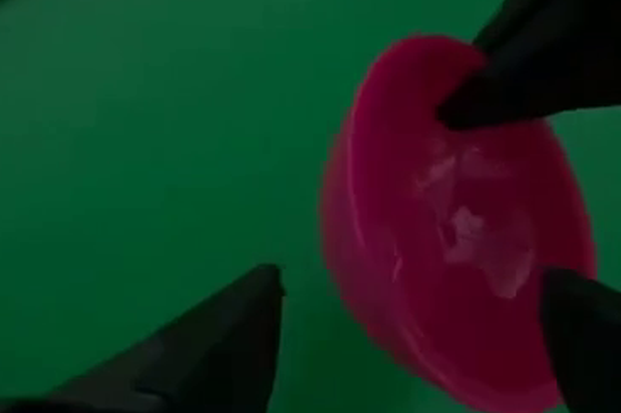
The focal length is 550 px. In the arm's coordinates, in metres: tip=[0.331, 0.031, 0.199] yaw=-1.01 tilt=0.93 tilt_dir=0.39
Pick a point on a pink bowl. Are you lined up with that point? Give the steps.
Pink bowl: pixel (456, 210)
Spot straight below the gripper: (386, 339)
Gap right in the image ≈ 0.037 m
Gap up in the image ≈ 0.063 m
Image right, in the arm's axes = (cos(yaw), sin(yaw)) = (cos(-1.01), sin(-1.01)) = (0.532, -0.847)
Image up, in the arm's axes = (-sin(yaw), cos(yaw)) = (0.847, 0.532)
Move = gap right × image right + gap up × image up = 0.037 × (0.532, -0.847) + 0.063 × (0.847, 0.532) = (0.073, 0.002) m
New position = tip + move = (0.331, 0.031) + (0.073, 0.002) = (0.404, 0.033) m
Length of the move = √(0.073² + 0.002²) = 0.073 m
Lined up (within 0.02 m)? 0.073 ≥ 0.02, so no
